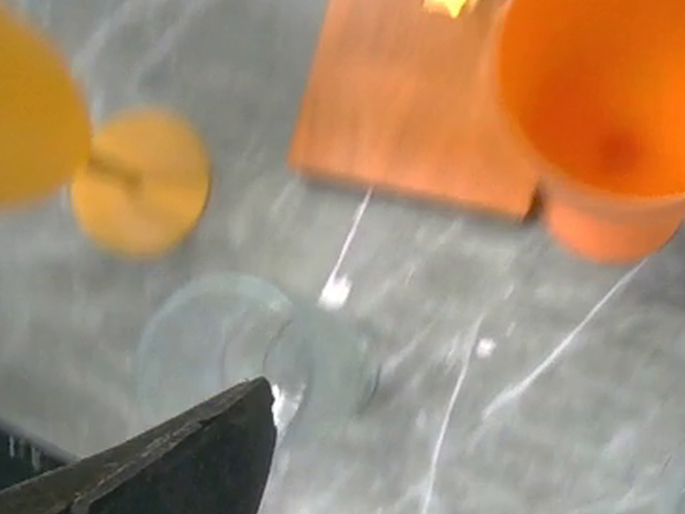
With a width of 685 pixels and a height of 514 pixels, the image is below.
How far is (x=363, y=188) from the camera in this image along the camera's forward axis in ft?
1.370

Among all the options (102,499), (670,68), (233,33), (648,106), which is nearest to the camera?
(102,499)

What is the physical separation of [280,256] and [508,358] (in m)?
0.126

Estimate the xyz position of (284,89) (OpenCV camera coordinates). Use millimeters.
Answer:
(-27, -85, 439)

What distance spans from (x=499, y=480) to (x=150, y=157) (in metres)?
0.241

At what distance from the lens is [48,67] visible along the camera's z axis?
323 millimetres

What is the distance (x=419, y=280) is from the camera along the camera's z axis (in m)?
0.405

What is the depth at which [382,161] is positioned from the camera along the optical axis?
15.63 inches

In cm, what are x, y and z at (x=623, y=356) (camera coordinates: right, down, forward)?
(13.3, 4.7, 37.2)

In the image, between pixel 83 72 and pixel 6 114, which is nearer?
pixel 6 114

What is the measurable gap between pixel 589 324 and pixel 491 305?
0.049 m

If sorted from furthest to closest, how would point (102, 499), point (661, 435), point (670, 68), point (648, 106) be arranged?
point (661, 435) > point (648, 106) > point (670, 68) > point (102, 499)

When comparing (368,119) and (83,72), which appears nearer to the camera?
(368,119)

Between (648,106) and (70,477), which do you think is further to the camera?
(648,106)

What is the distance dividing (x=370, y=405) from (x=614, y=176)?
164 mm

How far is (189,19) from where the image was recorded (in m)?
0.459

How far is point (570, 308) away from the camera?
15.05 inches

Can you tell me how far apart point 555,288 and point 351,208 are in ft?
0.359

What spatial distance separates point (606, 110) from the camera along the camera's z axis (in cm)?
30.6

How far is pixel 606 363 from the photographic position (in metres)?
0.374

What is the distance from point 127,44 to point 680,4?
12.12 inches

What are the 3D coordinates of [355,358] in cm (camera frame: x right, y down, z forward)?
(0.8, 5.0, 40.9)

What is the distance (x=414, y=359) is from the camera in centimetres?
40.1
